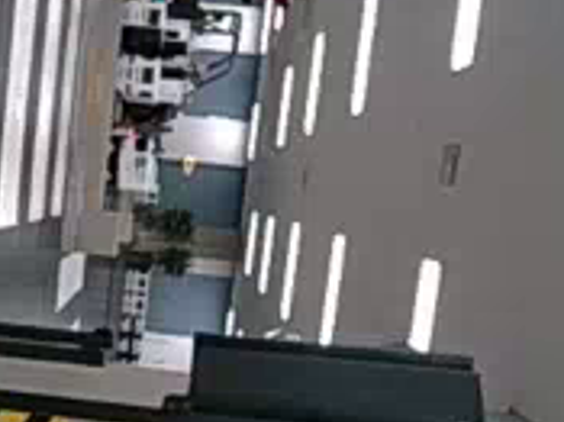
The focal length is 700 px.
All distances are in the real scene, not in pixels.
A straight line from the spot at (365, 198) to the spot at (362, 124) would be 0.8 m long.
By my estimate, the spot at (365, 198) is 6.2 m from the camera.
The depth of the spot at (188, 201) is 13.0 m.
